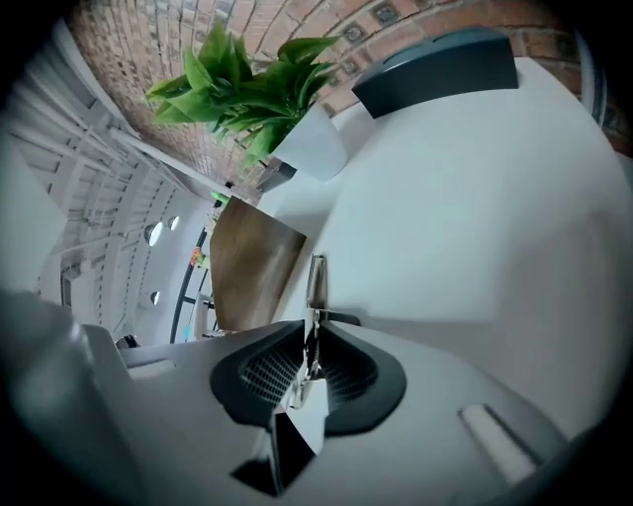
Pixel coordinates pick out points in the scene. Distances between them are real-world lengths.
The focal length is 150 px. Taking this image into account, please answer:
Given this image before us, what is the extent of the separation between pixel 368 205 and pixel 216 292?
0.20m

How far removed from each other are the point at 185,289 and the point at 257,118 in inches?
83.28

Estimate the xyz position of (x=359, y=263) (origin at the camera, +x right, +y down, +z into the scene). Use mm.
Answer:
(40, 12, 131)

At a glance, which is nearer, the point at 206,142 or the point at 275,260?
the point at 275,260

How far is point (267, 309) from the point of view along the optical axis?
19.7 centimetres

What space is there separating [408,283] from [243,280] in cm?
17.3

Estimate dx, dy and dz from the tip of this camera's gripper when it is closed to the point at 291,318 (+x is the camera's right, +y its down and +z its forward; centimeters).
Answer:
(-2.2, 3.0, 6.4)

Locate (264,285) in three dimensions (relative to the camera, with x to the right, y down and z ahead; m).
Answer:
(-0.067, 0.046, 0.188)

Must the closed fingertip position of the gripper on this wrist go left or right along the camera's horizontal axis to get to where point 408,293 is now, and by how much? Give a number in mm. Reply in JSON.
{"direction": "right", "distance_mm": 72}

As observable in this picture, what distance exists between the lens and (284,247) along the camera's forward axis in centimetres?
19.6

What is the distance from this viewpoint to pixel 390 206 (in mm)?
127

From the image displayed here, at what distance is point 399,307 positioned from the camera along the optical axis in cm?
9.2

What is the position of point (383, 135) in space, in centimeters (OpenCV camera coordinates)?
(9.5, -16.0, 16.7)

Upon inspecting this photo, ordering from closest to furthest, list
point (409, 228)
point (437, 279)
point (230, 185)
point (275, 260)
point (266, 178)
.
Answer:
point (437, 279) < point (409, 228) < point (275, 260) < point (266, 178) < point (230, 185)

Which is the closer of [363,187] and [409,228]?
[409,228]

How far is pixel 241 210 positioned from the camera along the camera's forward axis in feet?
0.52

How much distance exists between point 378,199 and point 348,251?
6.2cm

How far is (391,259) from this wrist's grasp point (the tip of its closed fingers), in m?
0.08

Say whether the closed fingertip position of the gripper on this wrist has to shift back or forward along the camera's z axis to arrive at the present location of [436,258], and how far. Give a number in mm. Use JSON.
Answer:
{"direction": "back", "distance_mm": 22}

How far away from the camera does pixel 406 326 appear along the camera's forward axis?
0.273 ft

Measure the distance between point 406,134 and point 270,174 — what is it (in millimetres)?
373

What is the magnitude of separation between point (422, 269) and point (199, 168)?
2.24 m

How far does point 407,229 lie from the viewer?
0.352 feet

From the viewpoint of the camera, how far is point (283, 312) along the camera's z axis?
18.4cm

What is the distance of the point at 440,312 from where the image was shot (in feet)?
0.23

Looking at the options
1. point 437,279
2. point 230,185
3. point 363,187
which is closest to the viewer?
point 437,279

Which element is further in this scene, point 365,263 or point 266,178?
point 266,178
